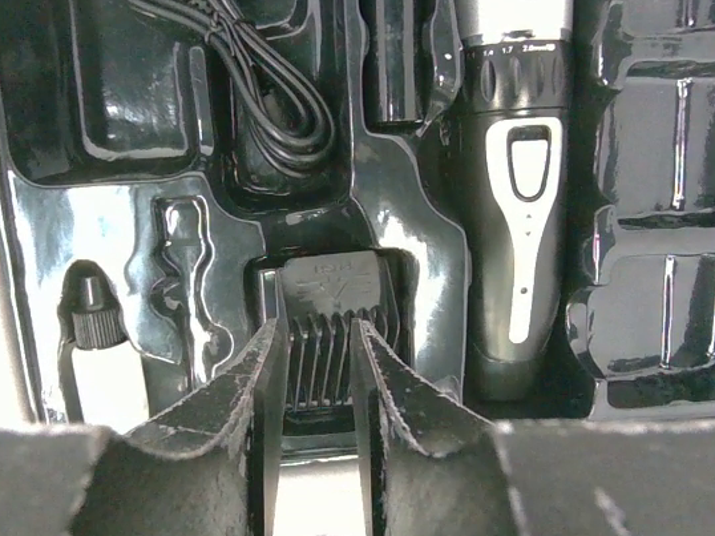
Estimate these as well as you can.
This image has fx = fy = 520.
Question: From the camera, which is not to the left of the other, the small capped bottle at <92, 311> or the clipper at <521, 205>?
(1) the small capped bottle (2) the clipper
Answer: 2

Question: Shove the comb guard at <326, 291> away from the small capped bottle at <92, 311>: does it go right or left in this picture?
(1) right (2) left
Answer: 1

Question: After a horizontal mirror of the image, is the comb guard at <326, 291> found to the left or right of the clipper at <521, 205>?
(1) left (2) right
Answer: 2

